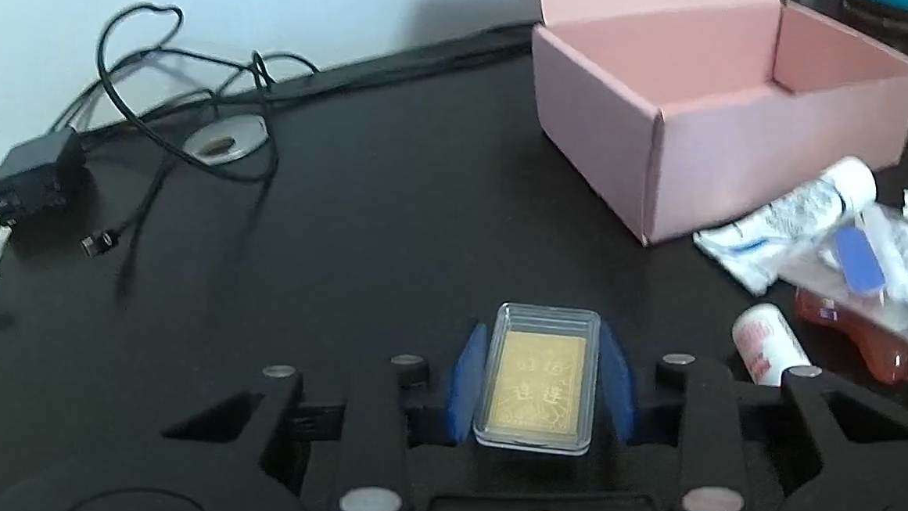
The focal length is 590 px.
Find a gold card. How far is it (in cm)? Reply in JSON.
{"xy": [542, 367], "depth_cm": 13.8}
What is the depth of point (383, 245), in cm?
24.0
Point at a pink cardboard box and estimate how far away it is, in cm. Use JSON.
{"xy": [659, 134], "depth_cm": 20.7}
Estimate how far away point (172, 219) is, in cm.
25.6
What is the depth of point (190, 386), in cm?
17.0
